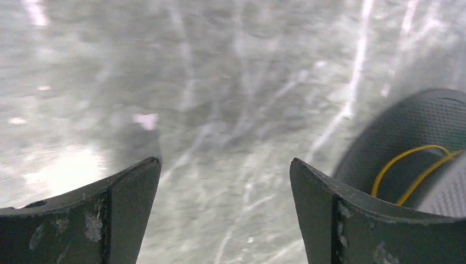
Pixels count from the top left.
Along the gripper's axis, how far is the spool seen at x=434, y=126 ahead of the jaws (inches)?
2.5
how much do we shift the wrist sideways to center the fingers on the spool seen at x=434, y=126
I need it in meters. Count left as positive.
-0.193
